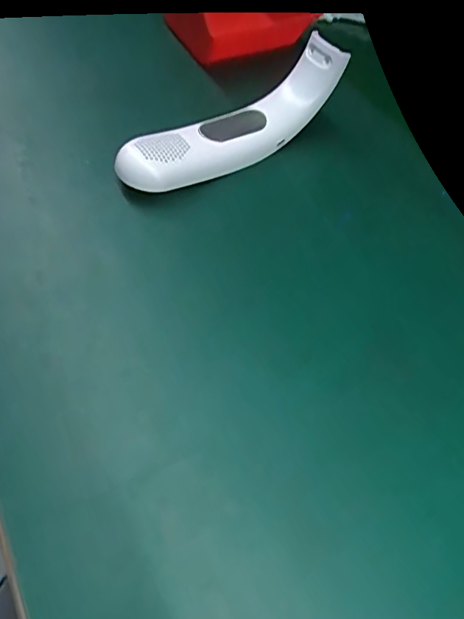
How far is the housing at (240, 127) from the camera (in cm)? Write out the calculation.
Edges: (125, 185), (350, 53)
True size ~ 19.9 cm
Apparent size = sqrt((350 - 125)**2 + (185 - 53)**2) = 261 px
Focal length ~ 490 px
Distance = focal length * true size / apparent size = 490 * 19.9 / 261 = 37.4 cm
